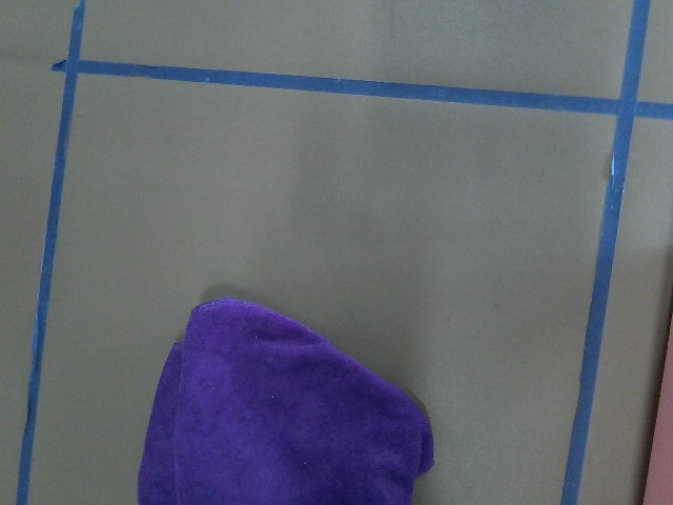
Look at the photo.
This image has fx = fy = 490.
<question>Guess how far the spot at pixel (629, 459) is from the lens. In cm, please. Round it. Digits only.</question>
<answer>32</answer>
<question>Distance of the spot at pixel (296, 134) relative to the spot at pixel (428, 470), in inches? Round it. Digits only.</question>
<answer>10</answer>
